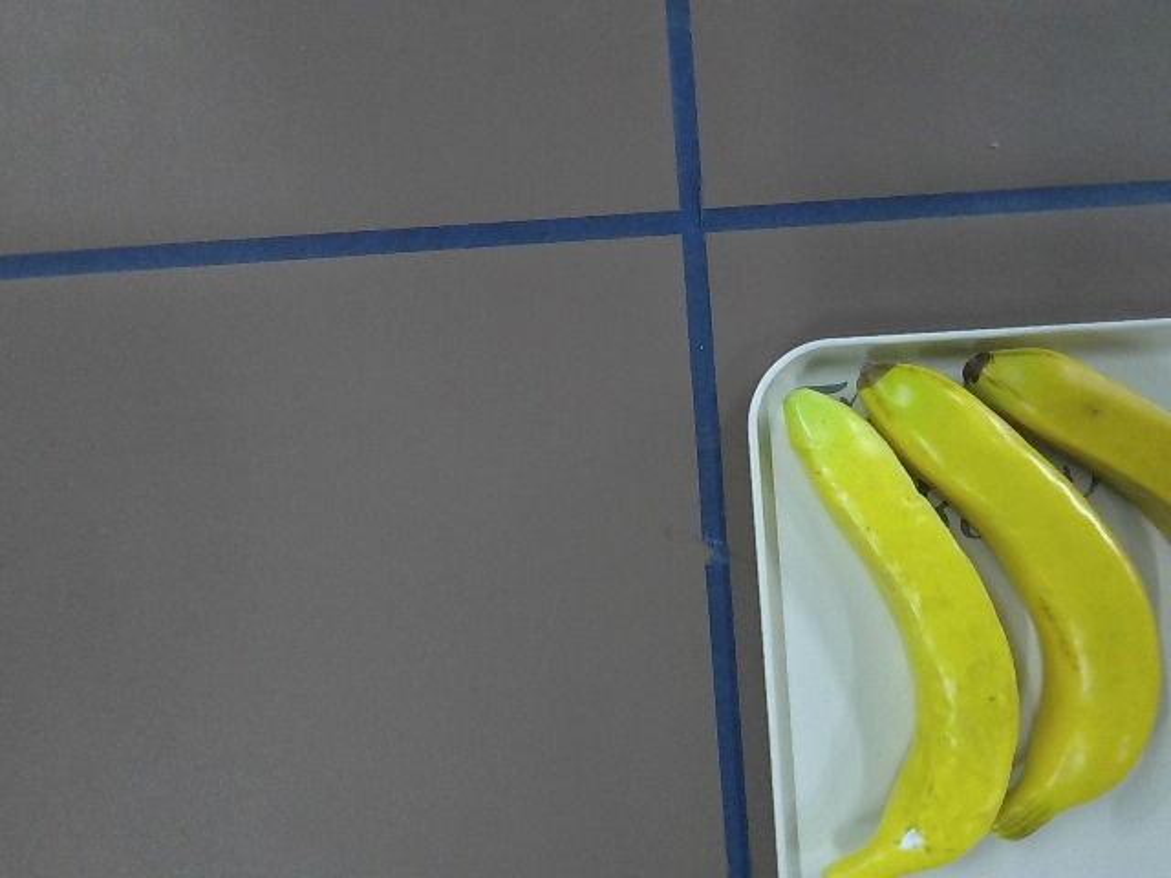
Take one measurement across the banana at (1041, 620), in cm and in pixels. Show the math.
Real size ≈ 15.8 cm
Edges: (972, 395), (1096, 796)
Size in the image = √((1096 - 972)² + (796 - 395)²) = 420 px
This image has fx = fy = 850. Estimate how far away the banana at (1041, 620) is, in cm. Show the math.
Distance = focal length × real size / size in the image = 850 × 15.8 / 420 = 32.0 cm
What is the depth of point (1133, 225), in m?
0.356
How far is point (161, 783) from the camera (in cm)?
35.1
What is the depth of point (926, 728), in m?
0.326
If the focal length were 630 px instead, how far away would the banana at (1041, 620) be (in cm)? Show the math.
Distance = focal length × real size / size in the image = 630 × 15.8 / 420 = 23.7 cm
